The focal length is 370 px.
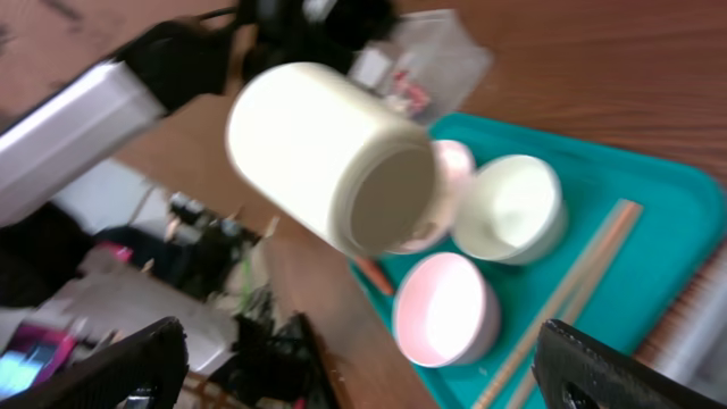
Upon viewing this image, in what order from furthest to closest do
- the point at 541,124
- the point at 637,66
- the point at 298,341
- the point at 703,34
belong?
1. the point at 298,341
2. the point at 541,124
3. the point at 637,66
4. the point at 703,34

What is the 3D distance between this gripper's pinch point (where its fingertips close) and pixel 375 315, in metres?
0.444

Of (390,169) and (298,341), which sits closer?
(390,169)

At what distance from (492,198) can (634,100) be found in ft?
0.560

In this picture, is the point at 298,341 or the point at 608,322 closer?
the point at 608,322

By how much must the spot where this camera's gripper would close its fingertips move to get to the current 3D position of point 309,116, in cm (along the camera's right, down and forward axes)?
(-2.1, -7.0, 5.7)

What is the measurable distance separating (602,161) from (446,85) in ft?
0.964

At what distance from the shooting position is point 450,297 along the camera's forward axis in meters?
0.427

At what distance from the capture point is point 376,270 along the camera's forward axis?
0.539 meters

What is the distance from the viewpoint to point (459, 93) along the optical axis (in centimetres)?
61.1

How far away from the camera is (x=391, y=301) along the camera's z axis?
0.506 meters

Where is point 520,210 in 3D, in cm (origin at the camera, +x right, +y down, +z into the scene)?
(17.8, 0.9, 40.8)

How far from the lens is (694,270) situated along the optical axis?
27.2 centimetres

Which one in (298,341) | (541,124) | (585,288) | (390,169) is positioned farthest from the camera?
(298,341)

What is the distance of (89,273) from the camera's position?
36.0 cm

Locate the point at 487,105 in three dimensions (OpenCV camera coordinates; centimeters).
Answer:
(19.3, -14.7, 55.5)

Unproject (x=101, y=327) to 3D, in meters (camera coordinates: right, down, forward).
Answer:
(-0.268, 0.130, 0.378)

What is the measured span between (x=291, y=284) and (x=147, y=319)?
0.382 metres

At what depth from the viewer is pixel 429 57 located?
1.851 feet

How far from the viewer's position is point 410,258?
520 millimetres

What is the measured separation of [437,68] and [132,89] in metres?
0.444

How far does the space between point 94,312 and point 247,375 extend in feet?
0.649

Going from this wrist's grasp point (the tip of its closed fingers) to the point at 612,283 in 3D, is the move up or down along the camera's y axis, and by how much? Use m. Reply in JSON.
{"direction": "down", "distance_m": 0.033}

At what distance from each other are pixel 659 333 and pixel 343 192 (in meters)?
0.280

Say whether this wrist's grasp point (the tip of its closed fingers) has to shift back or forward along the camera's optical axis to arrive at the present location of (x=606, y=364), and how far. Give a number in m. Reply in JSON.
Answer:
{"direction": "back", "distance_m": 0.025}

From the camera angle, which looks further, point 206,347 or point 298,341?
point 298,341

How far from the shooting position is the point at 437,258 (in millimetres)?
426
